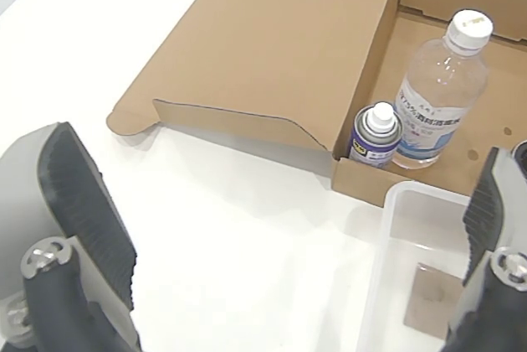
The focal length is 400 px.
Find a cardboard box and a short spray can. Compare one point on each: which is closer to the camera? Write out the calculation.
Cardboard box: at (283, 47), depth ≈ 47.2 cm
Short spray can: at (376, 127), depth ≈ 33.9 cm
Comparison: 33.9 < 47.2
Closer to the camera: short spray can
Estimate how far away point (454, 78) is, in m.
0.320
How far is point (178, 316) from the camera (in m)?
0.357
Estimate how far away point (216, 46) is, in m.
0.502
